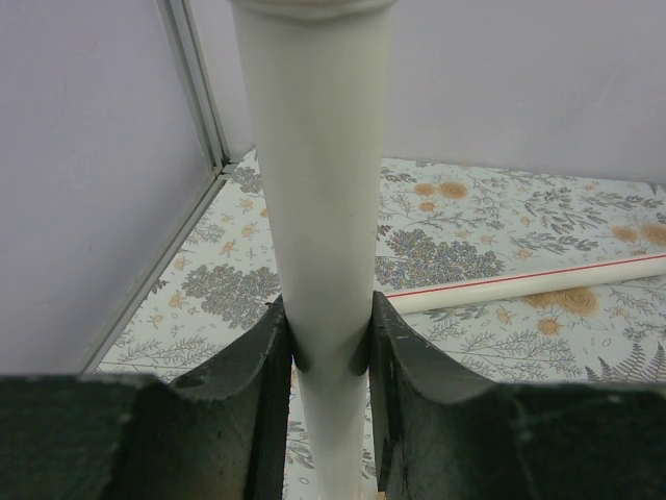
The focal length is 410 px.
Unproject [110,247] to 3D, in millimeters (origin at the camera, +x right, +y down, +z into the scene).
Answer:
(-279, -5, 494)

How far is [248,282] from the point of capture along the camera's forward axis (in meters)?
0.48

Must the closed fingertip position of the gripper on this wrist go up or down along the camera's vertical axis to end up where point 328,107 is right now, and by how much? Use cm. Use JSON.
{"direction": "up", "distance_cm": 4.3}

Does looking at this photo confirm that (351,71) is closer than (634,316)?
Yes

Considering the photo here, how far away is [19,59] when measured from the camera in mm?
359

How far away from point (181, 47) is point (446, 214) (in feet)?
1.42

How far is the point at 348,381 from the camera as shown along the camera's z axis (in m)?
0.13

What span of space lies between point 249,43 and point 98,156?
18.96 inches

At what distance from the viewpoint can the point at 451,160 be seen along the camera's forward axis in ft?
2.07

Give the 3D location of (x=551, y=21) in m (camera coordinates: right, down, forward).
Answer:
(0.251, -0.272, 0.478)

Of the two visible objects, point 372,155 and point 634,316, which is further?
point 634,316

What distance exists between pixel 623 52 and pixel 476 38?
0.17 m

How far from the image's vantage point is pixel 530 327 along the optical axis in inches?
16.51

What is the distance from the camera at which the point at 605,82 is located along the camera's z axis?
510 mm

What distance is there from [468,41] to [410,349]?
528 mm

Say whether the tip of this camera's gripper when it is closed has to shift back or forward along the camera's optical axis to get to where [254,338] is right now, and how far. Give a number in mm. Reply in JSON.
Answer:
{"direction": "back", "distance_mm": 47}

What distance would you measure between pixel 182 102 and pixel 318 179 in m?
0.61

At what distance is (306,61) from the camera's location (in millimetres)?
61

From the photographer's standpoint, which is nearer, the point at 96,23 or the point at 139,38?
the point at 96,23

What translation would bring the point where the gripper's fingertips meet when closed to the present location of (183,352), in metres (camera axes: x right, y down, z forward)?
(-0.156, 0.083, 0.264)

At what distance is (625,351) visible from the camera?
39.6cm

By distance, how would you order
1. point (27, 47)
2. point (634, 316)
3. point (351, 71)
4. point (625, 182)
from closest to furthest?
point (351, 71) → point (27, 47) → point (634, 316) → point (625, 182)

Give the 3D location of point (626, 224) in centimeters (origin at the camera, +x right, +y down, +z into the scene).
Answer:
(37.2, -3.4, 52.1)

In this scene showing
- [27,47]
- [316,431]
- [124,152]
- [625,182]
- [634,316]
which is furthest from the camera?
[625,182]

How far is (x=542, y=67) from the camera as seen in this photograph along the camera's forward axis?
51.4cm

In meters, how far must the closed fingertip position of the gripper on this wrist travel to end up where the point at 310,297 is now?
0.05
